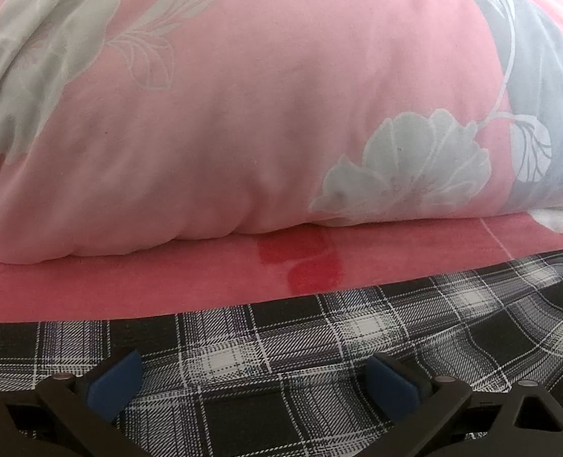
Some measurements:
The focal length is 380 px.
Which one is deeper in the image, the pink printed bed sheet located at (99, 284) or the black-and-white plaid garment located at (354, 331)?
pink printed bed sheet
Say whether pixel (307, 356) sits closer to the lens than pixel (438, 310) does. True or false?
True.
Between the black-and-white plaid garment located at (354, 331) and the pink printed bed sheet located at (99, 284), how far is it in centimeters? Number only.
14.2
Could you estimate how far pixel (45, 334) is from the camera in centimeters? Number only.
13.8
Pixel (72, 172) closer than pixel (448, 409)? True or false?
False.
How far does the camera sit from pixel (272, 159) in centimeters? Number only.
18.3
